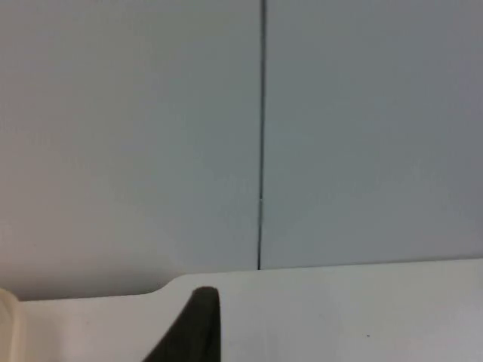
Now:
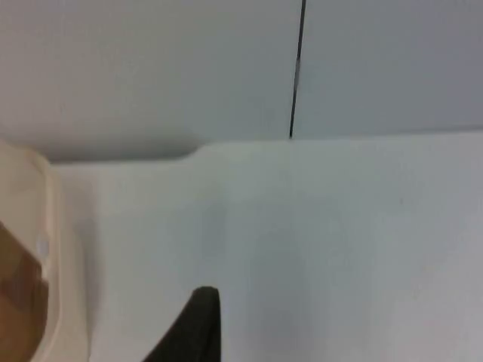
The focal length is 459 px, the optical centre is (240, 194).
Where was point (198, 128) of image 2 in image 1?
[169, 261]
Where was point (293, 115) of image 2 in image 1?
[259, 248]
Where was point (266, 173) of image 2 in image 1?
[236, 305]
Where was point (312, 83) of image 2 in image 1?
[275, 219]
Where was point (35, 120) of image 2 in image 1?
[9, 258]
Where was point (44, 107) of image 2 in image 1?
[19, 246]
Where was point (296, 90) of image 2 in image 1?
[261, 225]
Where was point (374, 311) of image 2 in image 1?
out of view
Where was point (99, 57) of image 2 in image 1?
[77, 201]
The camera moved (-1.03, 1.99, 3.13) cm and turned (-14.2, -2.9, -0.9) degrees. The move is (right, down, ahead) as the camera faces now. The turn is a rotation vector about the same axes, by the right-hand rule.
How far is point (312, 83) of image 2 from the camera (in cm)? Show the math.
In image 1: (275, 219)
Lens distortion: small
Corrected for the turn = (275, 219) rotated by (14.2, 2.9, 0.9) degrees = (300, 105)
Shift in y = 105 − 83 = 22 px
Pixels from centre = 105 − 194 = -89 px
Depth = (focal length × move down − pixels from centre × move ahead) ÷ shift = (459 × 1.99 − (-89) × 3.13) ÷ 22 = (913.41 − (-278.57)) ÷ 22 = 1191.98 ÷ 22 = 54.2 cm
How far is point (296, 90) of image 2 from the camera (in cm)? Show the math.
In image 1: (261, 225)
Lens distortion: small
Corrected for the turn = (261, 225) rotated by (14.2, 2.9, 0.9) degrees = (285, 111)
Shift in y = 111 − 90 = 21 px
Pixels from centre = 111 − 194 = -83 px
Depth = (focal length × move down − pixels from centre × move ahead) ÷ shift = (459 × 1.99 − (-83) × 3.13) ÷ 21 = (913.41 − (-259.79)) ÷ 21 = 1173.2 ÷ 21 = 55.9 cm
